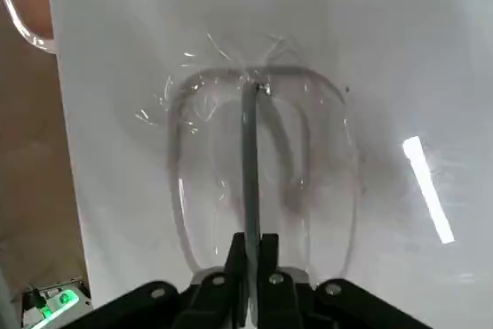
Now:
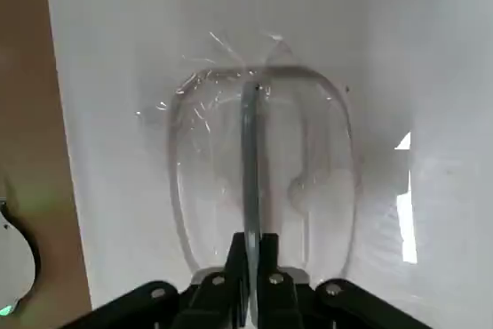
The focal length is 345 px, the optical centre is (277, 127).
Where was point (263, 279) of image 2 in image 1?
on the gripper
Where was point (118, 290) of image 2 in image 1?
hidden
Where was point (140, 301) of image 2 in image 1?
on the gripper
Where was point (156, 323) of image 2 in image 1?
on the gripper
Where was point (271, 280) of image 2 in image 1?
on the gripper
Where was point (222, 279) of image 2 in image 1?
on the gripper
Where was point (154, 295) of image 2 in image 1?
on the gripper
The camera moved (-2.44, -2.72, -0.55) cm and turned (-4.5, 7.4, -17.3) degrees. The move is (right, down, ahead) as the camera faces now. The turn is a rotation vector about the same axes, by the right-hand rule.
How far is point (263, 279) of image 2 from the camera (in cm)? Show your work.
Same point in image 1: it moves with the camera, so can't triangulate
Estimated depth ≈ 11.1 cm
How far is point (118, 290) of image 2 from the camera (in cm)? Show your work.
Same point in image 1: hidden, so can't triangulate
Estimated depth ≈ 20.2 cm
